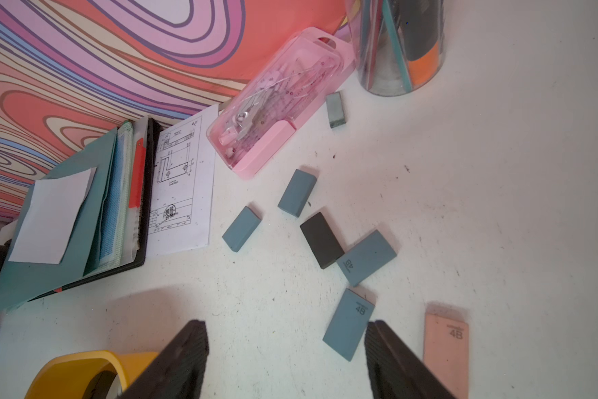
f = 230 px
Q: Looking at the image, does the pink case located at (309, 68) sit to the right of the end effector? Reply YES or NO.
A: YES.
Q: Measured only along the gripper's pointing direction, how far away from the fingertips is the pink case? Reply in plain English.
A: Looking down the gripper's axis, the fingertips are behind the pink case by 10.6 in.
Q: image from the wrist: is it up or down to get on the pink case
Reply in plain English.
A: To line up on the pink case, the camera view shows the gripper should go up.
